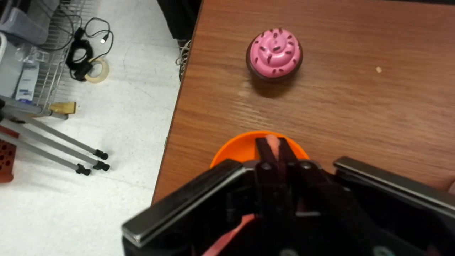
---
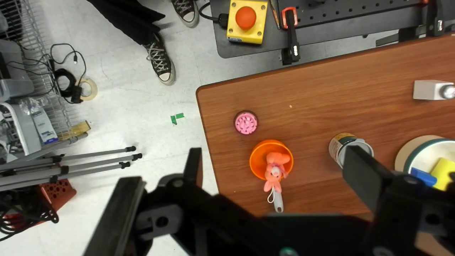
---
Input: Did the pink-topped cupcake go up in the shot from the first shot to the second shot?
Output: No.
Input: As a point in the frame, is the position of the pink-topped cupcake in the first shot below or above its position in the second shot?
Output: Above.
